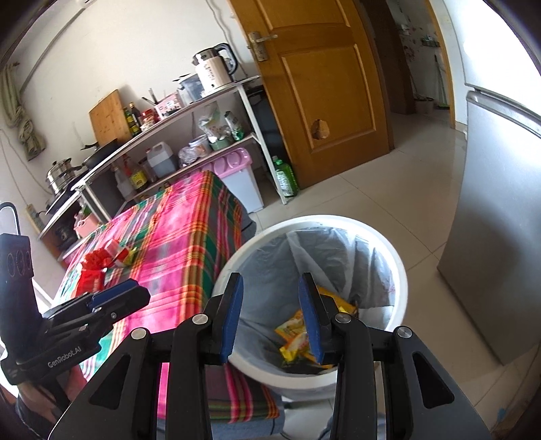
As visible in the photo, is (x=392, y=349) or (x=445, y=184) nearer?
(x=392, y=349)

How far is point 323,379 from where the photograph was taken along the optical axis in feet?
0.477

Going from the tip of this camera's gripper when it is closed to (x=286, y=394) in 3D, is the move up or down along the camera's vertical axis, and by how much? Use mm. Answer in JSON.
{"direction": "down", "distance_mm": 130}

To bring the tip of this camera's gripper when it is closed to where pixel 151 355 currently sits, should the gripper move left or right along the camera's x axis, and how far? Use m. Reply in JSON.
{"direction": "left", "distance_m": 0.046}

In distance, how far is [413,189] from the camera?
947 mm

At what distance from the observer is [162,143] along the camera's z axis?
1.109 metres

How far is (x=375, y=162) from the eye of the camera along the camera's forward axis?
1254mm

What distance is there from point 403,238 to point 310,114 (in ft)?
2.633

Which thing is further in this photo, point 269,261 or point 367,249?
point 269,261

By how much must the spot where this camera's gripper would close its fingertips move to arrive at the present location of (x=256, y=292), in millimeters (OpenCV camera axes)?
(-22, 67, 194)

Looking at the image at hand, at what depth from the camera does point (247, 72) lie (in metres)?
1.103

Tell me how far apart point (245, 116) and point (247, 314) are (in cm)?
130.5

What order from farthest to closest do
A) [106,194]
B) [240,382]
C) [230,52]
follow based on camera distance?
[106,194] > [230,52] > [240,382]

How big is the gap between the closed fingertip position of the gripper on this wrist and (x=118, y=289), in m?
0.151

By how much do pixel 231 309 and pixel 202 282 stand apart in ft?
0.590

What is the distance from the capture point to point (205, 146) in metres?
1.188

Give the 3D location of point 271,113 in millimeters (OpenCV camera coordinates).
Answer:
(12, -655, 1063)

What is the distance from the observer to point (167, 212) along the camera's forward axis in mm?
428

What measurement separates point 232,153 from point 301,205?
0.556 m

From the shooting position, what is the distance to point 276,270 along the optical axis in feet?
1.155

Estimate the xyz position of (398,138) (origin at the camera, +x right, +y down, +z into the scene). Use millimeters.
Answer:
(1121, -772, 1433)

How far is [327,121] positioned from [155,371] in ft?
4.183

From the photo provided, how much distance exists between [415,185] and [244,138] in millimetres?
1069

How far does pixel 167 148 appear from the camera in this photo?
3.766 ft

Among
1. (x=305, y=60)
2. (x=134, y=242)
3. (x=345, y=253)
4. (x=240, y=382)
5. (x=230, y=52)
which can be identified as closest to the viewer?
(x=240, y=382)

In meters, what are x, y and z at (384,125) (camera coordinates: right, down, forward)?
(0.798, -0.709, 1.153)

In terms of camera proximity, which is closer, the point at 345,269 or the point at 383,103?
the point at 345,269
